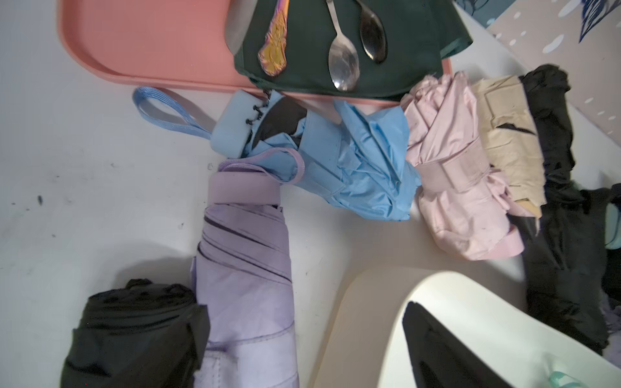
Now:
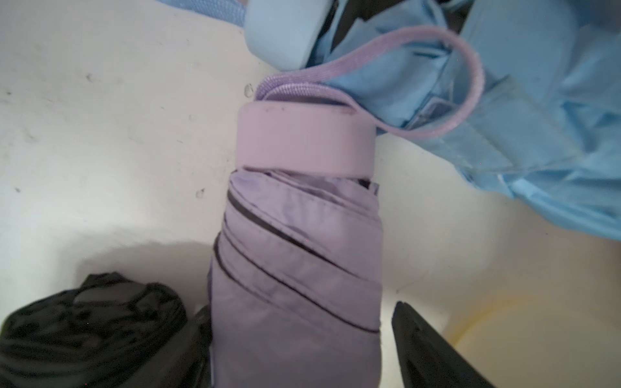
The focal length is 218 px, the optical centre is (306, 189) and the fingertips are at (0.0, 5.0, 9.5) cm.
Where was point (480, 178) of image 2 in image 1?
[329, 200]
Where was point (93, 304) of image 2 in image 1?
[146, 289]
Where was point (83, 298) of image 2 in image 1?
[137, 288]
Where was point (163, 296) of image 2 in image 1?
[184, 288]
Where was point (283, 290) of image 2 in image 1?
[238, 261]
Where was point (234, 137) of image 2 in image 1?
[203, 192]
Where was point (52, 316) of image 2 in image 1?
[125, 294]
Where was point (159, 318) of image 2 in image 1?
[186, 296]
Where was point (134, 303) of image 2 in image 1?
[169, 290]
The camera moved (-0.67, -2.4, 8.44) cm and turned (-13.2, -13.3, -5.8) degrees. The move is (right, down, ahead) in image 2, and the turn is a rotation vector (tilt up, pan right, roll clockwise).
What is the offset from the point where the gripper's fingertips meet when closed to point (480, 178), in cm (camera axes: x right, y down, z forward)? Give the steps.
Same point in image 1: (329, 200)
Lens distortion: small
Without the rotation = (329, 200) rotated by (13.2, 13.3, 5.8) degrees = (385, 154)
Disparity in x = 385 - 480 = -95 px
Pixels from centre = 385 - 306 = 79 px
Depth = (focal length * move right - pixels from centre * move ahead) / disparity = (218 * (-0.67) - 79 * 8.44) / (-95) = (-146.06 - 666.76) / (-95) = -812.82 / (-95) = 8.6 cm
Right of the camera = (x - centre x) * depth / focal length = (480 - 306) * 8.6 / 218 = 6.9 cm
Down from the camera = (y - centre y) * depth / focal length = (178 - 189) * 8.6 / 218 = -0.4 cm
Offset = (right, down, depth) - fingertips = (6.9, -0.4, 8.6) - (0.0, 5.0, 9.5) = (6.9, -5.4, -0.9) cm
Is that point where the fingertips would close? no
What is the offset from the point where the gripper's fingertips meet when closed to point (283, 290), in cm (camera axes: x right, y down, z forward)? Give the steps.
Same point in image 1: (238, 261)
Lens distortion: small
Without the rotation = (238, 261) rotated by (13.2, 13.3, 5.8) degrees = (289, 202)
Disparity in y = 202 - 290 = -88 px
Pixels from centre = 202 - 189 = 13 px
Depth = (focal length * move down - pixels from centre * move ahead) / disparity = (218 * (-2.4) - 13 * 8.44) / (-88) = (-523.2 - 109.72) / (-88) = -632.92 / (-88) = 7.2 cm
Right of the camera ~ -0.8 cm
Down from the camera ~ 3.1 cm
Offset = (right, down, depth) - fingertips = (-0.8, 3.1, 7.2) - (0.0, 5.0, 9.5) = (-0.8, -1.9, -2.3) cm
Is that point where the fingertips would close? no
